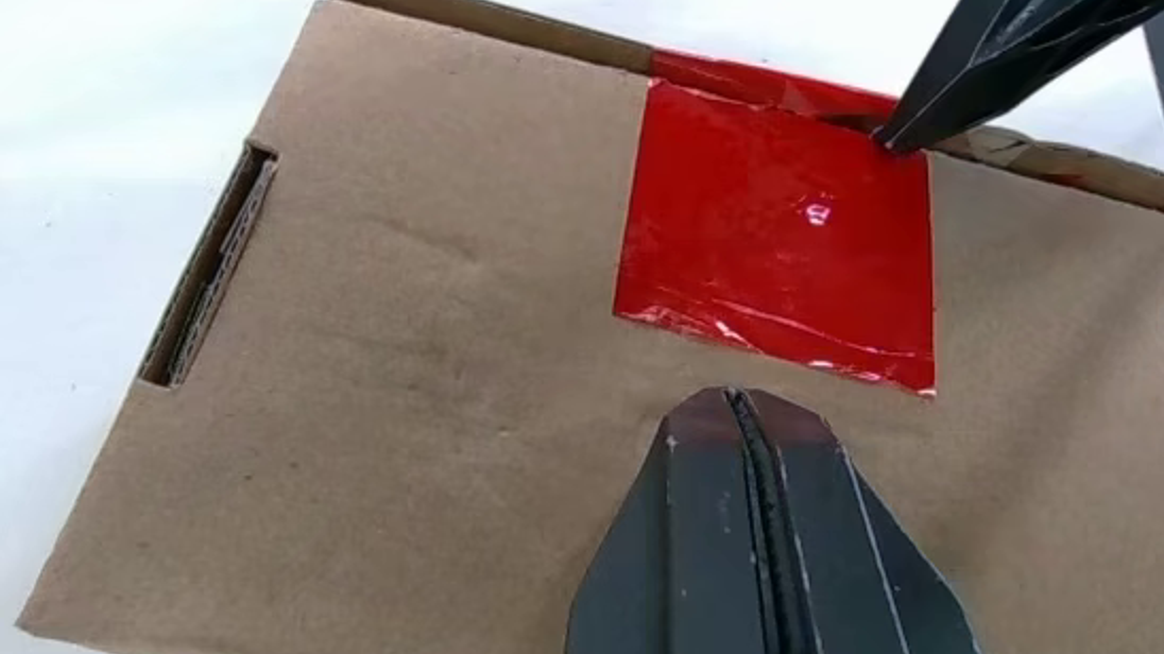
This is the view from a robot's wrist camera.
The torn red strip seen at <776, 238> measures 4.3cm across.
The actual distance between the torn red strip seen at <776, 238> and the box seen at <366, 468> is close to 6.0cm.
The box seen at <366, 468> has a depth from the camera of 9.1cm.
